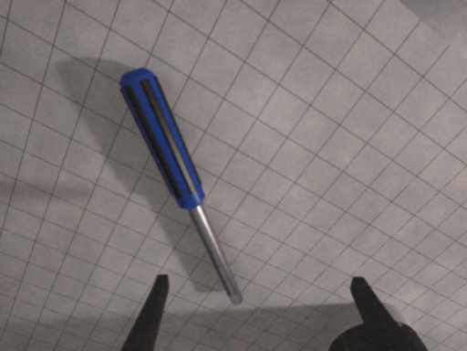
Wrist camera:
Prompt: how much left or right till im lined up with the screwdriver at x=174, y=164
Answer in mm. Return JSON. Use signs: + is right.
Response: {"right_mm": -40}

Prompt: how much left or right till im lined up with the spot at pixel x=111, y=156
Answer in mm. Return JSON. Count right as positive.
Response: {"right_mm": -79}

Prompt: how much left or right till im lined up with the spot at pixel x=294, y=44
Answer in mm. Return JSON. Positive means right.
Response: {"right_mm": 17}

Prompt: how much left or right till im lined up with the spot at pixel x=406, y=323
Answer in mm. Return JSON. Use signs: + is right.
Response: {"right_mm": 114}

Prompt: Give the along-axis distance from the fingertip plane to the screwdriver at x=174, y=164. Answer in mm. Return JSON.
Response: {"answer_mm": 41}

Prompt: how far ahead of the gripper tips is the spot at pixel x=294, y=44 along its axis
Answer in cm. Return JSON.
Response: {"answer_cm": 6.0}

